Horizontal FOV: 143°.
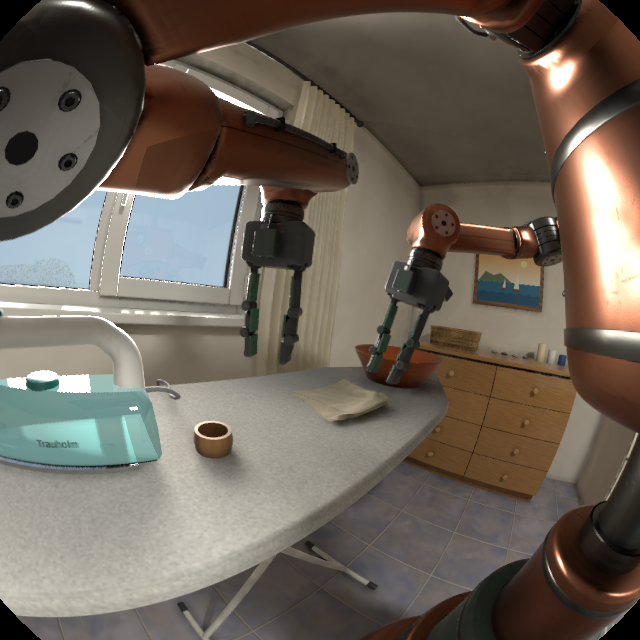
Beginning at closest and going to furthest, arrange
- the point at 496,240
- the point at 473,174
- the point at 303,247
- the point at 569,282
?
the point at 569,282, the point at 303,247, the point at 496,240, the point at 473,174

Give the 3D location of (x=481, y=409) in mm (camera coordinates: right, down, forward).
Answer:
(967, 536, 1257)

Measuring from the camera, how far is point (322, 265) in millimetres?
1063

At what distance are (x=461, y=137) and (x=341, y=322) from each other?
144.2 centimetres

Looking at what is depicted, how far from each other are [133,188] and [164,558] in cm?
23.9

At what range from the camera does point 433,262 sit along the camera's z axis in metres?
0.386

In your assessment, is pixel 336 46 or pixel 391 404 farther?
pixel 336 46

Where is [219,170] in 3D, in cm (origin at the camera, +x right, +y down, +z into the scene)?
(-6.6, -9.8, 13.9)

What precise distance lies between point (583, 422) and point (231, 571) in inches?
87.66

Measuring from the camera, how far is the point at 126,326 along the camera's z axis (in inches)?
24.33

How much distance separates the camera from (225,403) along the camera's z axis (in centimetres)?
39.0

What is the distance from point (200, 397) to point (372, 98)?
5.230 ft

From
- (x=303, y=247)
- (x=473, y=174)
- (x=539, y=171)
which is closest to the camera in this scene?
(x=303, y=247)

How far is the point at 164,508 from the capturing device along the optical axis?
0.473ft

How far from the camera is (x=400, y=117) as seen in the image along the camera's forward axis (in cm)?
115.3

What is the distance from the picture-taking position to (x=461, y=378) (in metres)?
1.365

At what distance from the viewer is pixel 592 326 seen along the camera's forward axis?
0.400 ft

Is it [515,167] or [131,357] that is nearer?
[131,357]

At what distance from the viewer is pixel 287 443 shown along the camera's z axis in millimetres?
300

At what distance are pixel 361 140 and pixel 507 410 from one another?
72.97 inches

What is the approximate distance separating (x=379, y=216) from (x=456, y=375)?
1.115 metres

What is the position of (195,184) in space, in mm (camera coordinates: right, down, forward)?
(-84, -92, 142)
